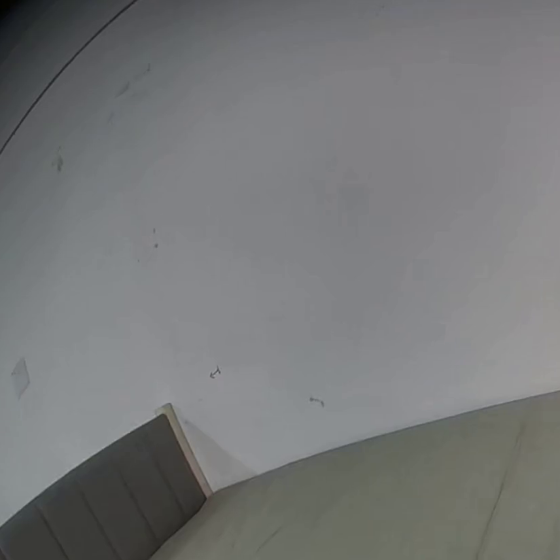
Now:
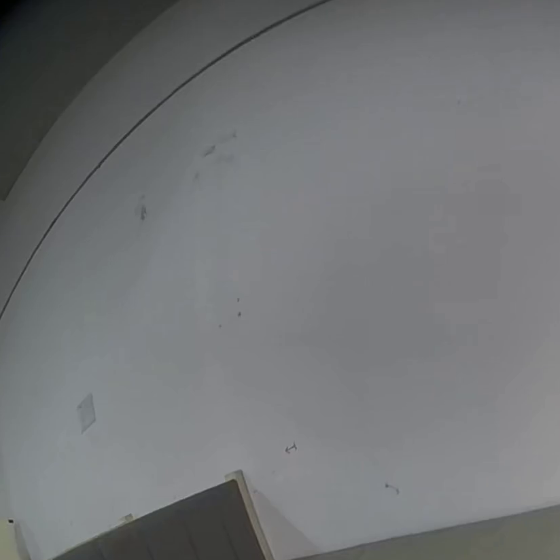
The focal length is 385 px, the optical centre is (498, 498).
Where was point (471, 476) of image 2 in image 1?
[395, 382]
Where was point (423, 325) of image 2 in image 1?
[339, 232]
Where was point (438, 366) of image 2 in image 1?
[356, 272]
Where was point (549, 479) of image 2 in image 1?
[476, 382]
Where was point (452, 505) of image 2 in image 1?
[378, 415]
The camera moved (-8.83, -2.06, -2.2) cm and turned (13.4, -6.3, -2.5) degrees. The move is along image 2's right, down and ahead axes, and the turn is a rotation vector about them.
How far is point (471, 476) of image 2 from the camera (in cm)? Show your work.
In image 1: (395, 382)
Lens distortion: too large to triangulate
Estimated depth ~ 118.1 cm
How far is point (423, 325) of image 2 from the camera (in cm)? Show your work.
In image 1: (339, 232)
Lens distortion: too large to triangulate
Estimated depth ~ 106.4 cm
